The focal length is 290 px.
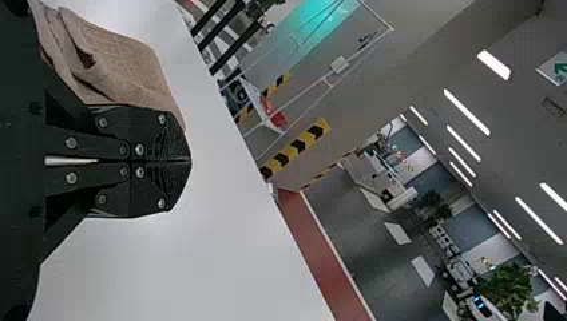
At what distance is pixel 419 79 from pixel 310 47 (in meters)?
0.970

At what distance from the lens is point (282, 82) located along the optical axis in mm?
2638

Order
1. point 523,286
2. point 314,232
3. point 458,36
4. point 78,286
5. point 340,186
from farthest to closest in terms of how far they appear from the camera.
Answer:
point 523,286
point 340,186
point 314,232
point 458,36
point 78,286

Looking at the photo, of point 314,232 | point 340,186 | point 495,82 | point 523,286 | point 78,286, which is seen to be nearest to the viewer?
point 78,286

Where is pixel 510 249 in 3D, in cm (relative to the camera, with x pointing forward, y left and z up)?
(1024.8, -792.2, -321.6)

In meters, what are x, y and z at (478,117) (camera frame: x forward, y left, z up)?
(5.437, -3.590, 0.798)

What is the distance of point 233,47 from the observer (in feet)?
7.707

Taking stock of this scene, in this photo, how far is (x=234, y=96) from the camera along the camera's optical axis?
2.916 metres

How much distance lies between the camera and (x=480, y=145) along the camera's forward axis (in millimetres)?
6486

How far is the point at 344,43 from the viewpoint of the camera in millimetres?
2403

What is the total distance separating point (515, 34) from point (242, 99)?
2.806 metres

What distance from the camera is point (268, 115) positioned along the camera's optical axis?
7.569ft

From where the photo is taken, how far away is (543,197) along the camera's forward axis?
5406 mm

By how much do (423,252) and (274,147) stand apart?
7.167 m

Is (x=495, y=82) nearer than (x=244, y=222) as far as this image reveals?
No

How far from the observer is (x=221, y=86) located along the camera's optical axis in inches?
121.19

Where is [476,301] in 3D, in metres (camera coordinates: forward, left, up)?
(5.906, -3.879, -2.926)

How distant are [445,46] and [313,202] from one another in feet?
7.308

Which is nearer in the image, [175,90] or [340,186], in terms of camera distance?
[175,90]

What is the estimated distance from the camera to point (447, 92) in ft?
19.503

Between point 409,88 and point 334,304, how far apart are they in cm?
196.1

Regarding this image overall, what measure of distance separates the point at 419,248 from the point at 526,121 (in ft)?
16.120

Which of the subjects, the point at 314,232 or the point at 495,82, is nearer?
the point at 314,232
